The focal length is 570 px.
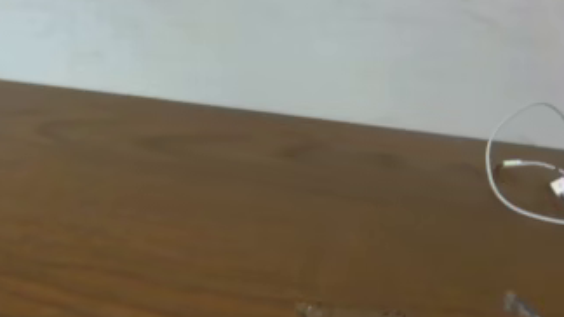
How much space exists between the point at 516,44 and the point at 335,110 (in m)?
0.19

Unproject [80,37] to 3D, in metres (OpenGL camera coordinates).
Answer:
(-0.219, 0.131, -0.603)

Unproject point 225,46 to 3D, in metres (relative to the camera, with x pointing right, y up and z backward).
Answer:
(-0.061, 0.118, -0.601)

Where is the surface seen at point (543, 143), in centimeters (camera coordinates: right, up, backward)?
(27.9, 1.5, -63.2)

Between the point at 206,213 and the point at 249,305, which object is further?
the point at 206,213

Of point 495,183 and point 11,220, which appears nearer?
point 11,220

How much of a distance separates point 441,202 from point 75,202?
1.007ft

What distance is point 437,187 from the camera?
1.714 ft

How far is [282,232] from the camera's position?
0.43 meters

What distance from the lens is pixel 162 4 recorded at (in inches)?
22.97

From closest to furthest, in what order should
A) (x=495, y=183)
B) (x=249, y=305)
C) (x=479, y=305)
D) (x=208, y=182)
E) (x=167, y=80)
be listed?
1. (x=249, y=305)
2. (x=479, y=305)
3. (x=208, y=182)
4. (x=495, y=183)
5. (x=167, y=80)

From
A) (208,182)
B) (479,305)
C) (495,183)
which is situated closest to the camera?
(479,305)

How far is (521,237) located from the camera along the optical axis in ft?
1.52

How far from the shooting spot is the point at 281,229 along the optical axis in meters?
0.44

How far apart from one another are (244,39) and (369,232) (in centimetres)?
25.9

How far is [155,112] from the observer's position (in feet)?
1.96

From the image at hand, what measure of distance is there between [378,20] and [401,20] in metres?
0.02

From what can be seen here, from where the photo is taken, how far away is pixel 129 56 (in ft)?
2.00

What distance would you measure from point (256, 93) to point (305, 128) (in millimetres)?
67

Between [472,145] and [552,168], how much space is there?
7.8 centimetres

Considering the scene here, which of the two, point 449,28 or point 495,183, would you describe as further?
point 449,28

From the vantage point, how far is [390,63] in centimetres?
60.0

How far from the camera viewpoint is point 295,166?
0.53 m
